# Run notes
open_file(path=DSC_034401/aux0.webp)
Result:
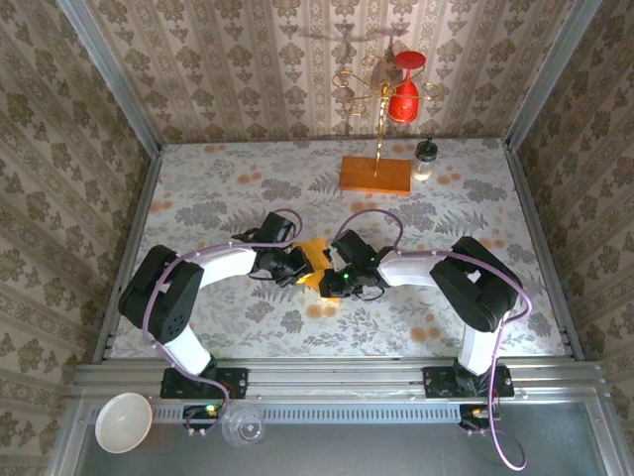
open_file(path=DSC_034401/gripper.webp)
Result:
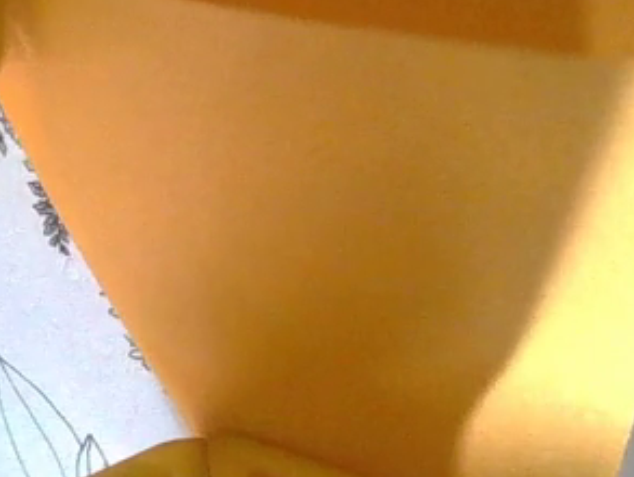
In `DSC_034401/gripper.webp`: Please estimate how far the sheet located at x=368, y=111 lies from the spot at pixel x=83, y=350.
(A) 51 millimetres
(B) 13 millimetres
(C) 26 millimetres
A
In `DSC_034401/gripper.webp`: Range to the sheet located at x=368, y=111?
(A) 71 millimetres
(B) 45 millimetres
A
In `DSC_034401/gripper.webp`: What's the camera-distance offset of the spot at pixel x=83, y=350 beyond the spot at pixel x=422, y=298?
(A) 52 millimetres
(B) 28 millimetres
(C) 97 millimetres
B
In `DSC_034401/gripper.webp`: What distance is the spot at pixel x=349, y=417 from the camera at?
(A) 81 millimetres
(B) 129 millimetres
A
